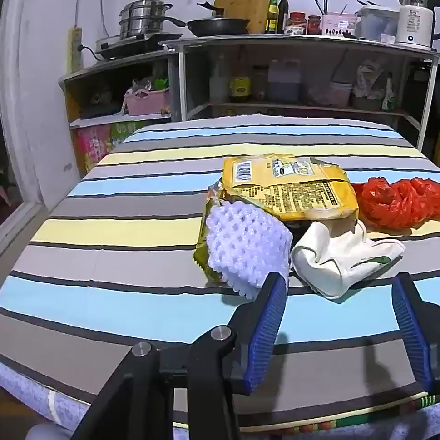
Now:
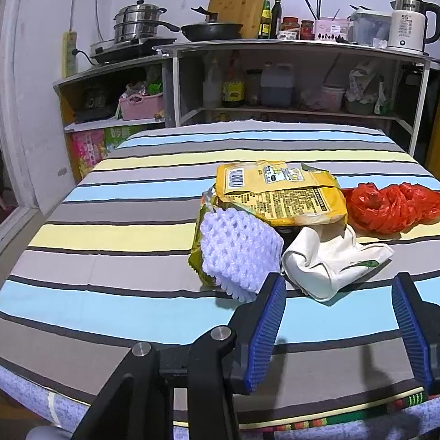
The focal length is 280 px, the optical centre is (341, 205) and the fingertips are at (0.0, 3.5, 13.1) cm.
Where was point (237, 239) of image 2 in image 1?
[245, 233]
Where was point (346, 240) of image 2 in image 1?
[356, 236]
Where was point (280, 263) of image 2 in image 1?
[289, 259]
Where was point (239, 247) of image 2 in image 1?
[247, 242]
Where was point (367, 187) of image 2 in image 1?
[378, 182]
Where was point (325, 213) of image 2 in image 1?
[335, 208]
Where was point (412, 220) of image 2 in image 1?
[424, 215]
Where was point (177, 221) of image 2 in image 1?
[183, 215]
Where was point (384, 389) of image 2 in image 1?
[395, 390]
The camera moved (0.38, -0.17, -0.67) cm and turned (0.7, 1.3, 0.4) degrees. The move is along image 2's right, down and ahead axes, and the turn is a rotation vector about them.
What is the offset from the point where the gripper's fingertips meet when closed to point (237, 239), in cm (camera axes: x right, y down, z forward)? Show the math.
Match in image 1: (245, 233)
Lens distortion: small
Corrected for the turn = (245, 233) rotated by (-0.7, -1.3, -0.4) degrees = (238, 237)
Disparity in y = 237 − 239 = -2 px, too small to triangulate
Depth ≈ 17.6 cm
Right of the camera ≈ -6.9 cm
Down from the camera ≈ 2.2 cm
From the fingertips = (right, down, depth) − fingertips = (-6.9, 2.2, 17.6) − (0.0, 3.5, 13.1) = (-6.9, -1.3, 4.5) cm
Between the fingers? no
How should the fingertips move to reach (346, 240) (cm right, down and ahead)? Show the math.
Match in image 1: (356, 236)
Lens distortion: small
Corrected for the turn = (356, 236) rotated by (-0.7, -1.3, -0.4) degrees = (350, 239)
Disparity in x = 350 − 346 = 4 px, too small to triangulate
Depth ≈ 25.3 cm
Right of the camera = (x − centre x) × depth ÷ focal length = (346 − 341) × 25.3 ÷ 280 = 0.5 cm
Down from the camera = (y − centre y) × depth ÷ focal length = (240 − 205) × 25.3 ÷ 280 = 3.2 cm
From the fingertips = (right, down, depth) − fingertips = (0.5, 3.2, 25.3) − (0.0, 3.5, 13.1) = (0.5, -0.3, 12.2) cm
Between the fingers? no
